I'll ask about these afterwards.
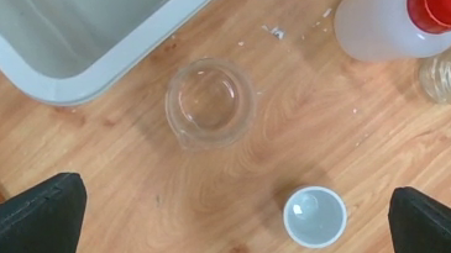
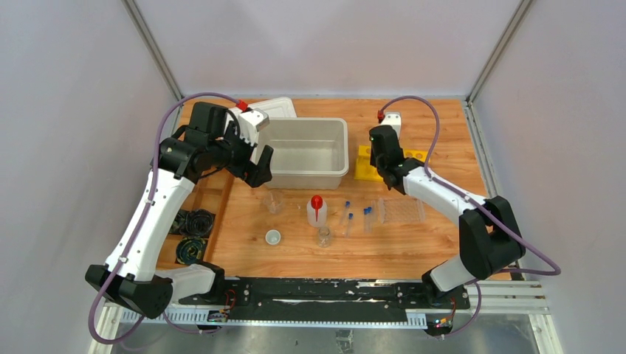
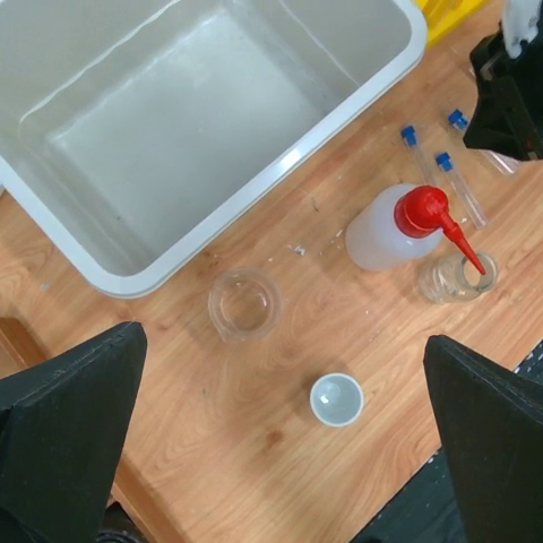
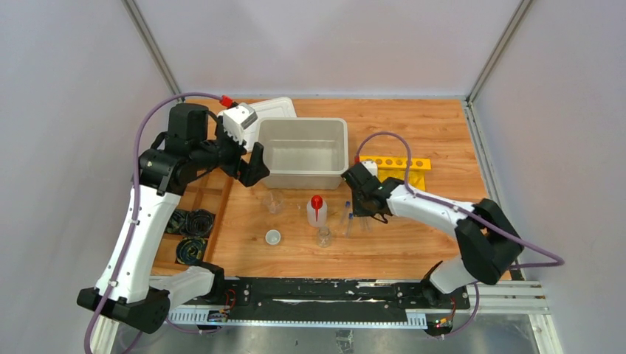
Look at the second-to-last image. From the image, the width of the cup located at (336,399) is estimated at 4.6 centimetres.
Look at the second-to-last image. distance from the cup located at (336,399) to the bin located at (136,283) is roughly 21.2 centimetres
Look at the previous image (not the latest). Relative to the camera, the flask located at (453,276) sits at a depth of 41.0 centimetres.
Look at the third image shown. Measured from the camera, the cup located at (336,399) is 42.5 centimetres away.
